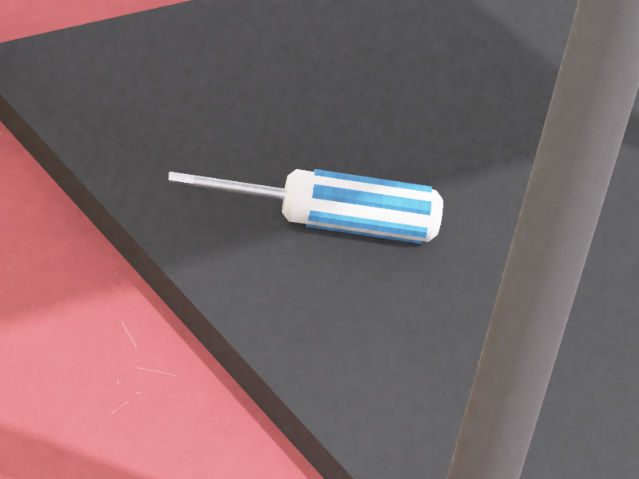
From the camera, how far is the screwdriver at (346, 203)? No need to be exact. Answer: 841 millimetres
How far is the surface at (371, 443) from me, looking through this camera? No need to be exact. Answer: 759 millimetres
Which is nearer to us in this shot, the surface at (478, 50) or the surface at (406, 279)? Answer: The surface at (406, 279)
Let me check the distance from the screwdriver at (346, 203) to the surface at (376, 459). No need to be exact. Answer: 127 millimetres
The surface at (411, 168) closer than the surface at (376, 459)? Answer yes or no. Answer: No
